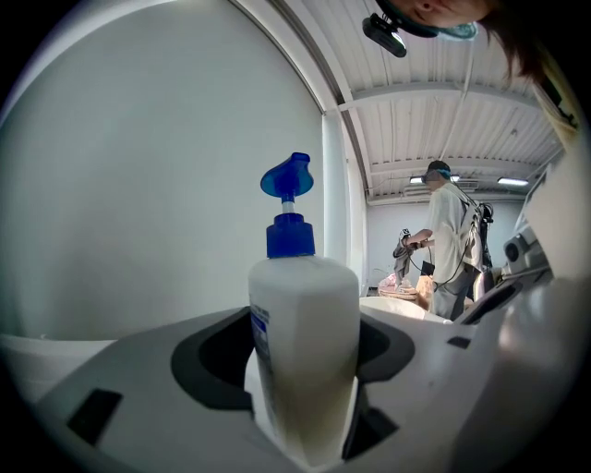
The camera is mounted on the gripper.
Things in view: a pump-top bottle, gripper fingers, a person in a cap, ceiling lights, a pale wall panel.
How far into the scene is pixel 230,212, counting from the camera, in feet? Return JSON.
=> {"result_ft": 1.2}
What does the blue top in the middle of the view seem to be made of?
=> It looks like shiny, slightly translucent plastic.
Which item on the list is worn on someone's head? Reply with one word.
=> Cap
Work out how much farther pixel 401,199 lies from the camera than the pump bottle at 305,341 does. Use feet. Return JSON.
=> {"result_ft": 10.8}
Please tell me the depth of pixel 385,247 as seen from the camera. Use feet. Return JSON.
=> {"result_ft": 12.3}
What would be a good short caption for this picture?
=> Lotion-style bottle in a gripper's grasp
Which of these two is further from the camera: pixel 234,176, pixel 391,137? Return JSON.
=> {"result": "pixel 391,137"}
